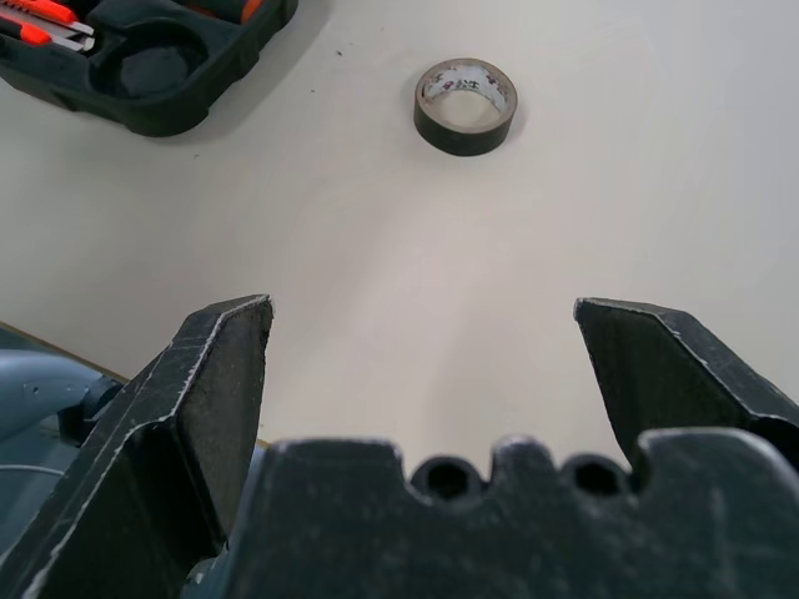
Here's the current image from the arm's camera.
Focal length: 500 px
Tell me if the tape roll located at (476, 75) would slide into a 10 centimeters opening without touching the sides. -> Yes.
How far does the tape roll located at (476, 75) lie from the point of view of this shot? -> 26.1 centimeters.
